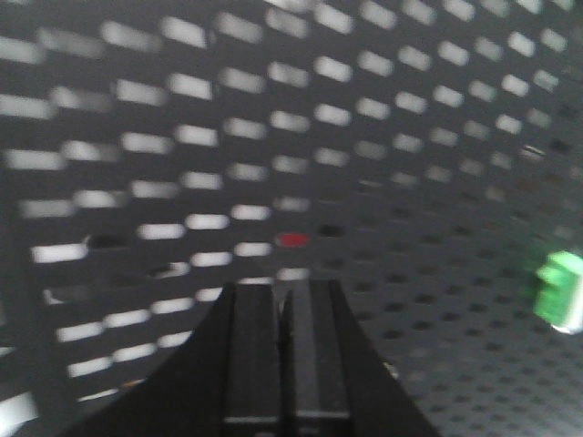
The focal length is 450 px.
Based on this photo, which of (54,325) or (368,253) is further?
(368,253)

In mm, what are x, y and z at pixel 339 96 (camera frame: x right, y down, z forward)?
(20, -36, 155)

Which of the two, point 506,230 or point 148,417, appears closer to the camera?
point 148,417

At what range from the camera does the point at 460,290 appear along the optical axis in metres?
0.210

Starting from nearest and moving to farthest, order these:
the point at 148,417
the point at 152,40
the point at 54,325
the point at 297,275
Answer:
the point at 148,417, the point at 152,40, the point at 54,325, the point at 297,275

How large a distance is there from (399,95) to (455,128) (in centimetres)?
3.0

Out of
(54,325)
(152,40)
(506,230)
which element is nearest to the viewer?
(152,40)

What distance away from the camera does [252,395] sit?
7.3 cm

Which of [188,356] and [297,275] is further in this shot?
[297,275]

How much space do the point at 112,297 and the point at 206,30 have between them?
0.094 meters

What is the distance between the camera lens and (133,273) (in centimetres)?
15.5

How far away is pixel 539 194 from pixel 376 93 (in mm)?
102

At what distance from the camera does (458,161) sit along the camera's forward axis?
0.596 feet

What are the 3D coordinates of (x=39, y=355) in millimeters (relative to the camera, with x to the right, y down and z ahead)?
(-83, 53, 154)

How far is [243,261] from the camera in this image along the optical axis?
6.59 inches

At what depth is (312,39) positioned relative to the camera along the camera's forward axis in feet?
0.478

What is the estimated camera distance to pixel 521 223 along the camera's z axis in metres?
0.208

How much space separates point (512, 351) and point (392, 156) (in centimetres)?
14.9

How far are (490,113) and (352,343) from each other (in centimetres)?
13.0

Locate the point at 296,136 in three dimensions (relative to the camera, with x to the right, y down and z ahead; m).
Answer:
(0.005, -0.022, 0.156)

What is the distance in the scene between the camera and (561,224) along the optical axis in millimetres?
219

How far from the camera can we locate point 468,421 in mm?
257

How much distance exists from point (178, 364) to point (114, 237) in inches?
3.26
